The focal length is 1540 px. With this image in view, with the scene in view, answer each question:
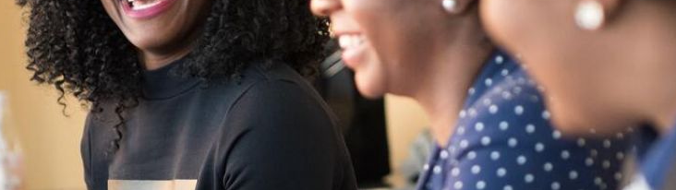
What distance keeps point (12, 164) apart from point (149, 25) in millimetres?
1613

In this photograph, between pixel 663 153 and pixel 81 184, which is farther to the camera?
pixel 81 184

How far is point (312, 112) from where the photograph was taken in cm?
173

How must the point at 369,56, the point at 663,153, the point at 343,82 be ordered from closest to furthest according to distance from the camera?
the point at 663,153, the point at 369,56, the point at 343,82

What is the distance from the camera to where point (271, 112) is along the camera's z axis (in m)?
1.72

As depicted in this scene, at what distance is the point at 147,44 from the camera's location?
1915 millimetres

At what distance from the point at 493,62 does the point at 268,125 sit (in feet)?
1.83

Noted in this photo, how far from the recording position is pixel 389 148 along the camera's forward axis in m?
3.36

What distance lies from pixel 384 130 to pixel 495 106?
2186 millimetres

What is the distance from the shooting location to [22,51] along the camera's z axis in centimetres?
387

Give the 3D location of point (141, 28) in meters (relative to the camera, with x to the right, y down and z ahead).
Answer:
(-0.24, -0.08, 1.91)

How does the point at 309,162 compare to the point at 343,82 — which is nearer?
the point at 309,162

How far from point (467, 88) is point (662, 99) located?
50cm

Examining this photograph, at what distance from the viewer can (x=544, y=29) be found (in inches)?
28.6

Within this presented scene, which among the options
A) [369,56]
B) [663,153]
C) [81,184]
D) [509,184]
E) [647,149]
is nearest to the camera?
[663,153]

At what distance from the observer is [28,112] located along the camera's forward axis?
3.89 m

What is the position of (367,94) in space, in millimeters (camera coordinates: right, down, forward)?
(24, 0, 1260)

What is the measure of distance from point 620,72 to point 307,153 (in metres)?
0.99

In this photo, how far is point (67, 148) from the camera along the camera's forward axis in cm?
386

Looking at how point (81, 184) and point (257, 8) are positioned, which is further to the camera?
point (81, 184)

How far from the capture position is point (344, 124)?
3185mm

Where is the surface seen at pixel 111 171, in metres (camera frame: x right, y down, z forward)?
(-0.29, 0.10, 1.98)

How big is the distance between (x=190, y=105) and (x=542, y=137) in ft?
2.87
